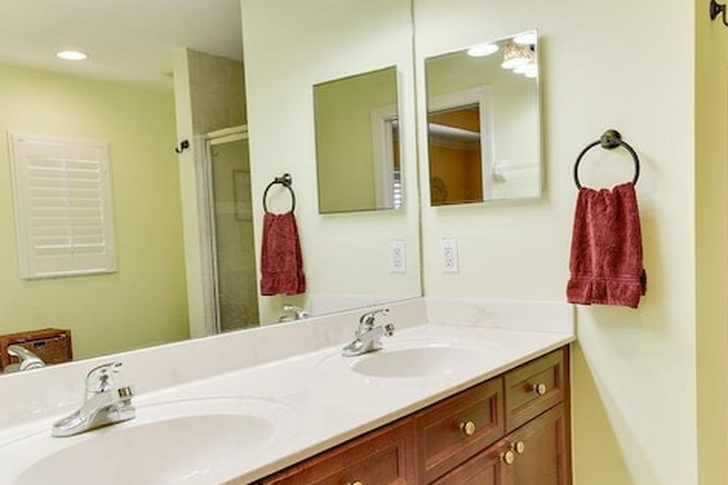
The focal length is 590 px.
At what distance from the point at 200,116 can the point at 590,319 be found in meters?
1.26

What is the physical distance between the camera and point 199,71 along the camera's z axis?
1.56 m

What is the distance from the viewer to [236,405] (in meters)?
1.21

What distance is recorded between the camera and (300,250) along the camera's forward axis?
6.15 feet

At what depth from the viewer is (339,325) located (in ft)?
6.16

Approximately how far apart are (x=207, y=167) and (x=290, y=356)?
0.57 meters

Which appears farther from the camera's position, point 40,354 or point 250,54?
point 250,54

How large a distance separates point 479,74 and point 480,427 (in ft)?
3.83

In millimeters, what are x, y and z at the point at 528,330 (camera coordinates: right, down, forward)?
(531, 283, 1883)

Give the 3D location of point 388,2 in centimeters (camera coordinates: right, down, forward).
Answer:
(9, -84, 214)

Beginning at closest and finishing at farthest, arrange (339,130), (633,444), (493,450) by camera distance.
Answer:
(493,450) → (633,444) → (339,130)

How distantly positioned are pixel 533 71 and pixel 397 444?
126 cm

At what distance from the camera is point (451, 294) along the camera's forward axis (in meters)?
2.09

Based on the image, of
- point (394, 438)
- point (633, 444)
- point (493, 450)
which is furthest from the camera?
point (633, 444)

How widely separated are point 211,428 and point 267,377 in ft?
0.98

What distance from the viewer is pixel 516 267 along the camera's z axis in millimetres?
1919

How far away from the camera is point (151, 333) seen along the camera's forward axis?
4.57 ft

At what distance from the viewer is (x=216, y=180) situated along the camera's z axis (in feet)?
5.17

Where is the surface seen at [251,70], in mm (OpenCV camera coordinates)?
(-317, -485, 1715)

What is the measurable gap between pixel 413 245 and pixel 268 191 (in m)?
0.62

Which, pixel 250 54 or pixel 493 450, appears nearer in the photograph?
pixel 493 450

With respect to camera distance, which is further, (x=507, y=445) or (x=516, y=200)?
(x=516, y=200)

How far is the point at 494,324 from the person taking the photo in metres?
1.97
